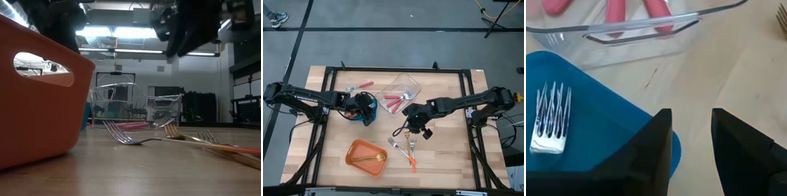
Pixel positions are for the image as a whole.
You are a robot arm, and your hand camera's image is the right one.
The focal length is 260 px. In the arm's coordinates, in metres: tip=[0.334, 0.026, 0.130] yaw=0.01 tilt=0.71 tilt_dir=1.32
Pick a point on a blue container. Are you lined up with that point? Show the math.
Blue container: at (526, 136)
Going straight down, the gripper lands at: (645, 143)
Offset right in the image ~ -0.100 m
Offset up in the image ~ 0.004 m
Image right, in the arm's axes = (cos(yaw), sin(yaw)) = (cos(0.01), sin(0.01)) = (1.000, 0.010)
Image up, in the arm's axes = (-sin(yaw), cos(yaw)) = (-0.010, 1.000)
Move = offset right * image right + offset up * image up = -0.100 * (1.000, 0.010) + 0.004 * (-0.010, 1.000) = (-0.100, 0.003) m
Goal = tip + move = (0.334, 0.026) + (-0.100, 0.003) = (0.234, 0.029) m
Length of the move = sqrt((-0.100)**2 + 0.003**2) = 0.100 m
Lined up (within 0.02 m)? 0.100 >= 0.02, so no
